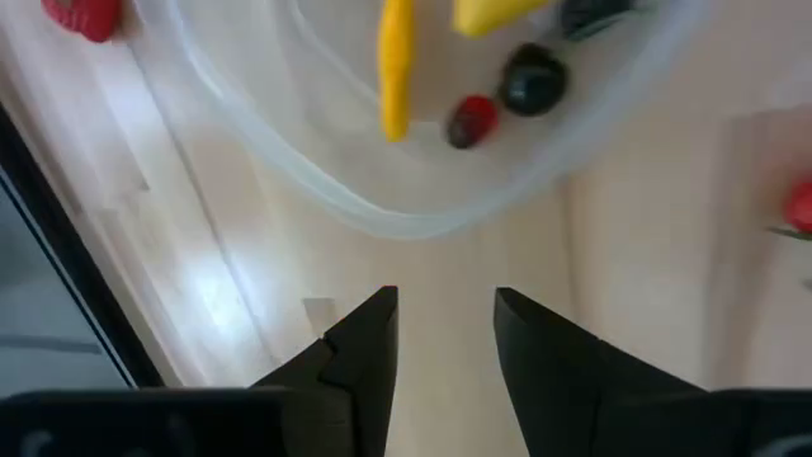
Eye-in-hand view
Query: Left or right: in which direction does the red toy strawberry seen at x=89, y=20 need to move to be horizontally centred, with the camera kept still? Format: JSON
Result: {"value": "right"}
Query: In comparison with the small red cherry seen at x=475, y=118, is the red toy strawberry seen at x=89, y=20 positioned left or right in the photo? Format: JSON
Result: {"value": "left"}
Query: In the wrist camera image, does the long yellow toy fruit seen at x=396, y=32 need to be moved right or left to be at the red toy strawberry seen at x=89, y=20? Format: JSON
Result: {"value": "left"}
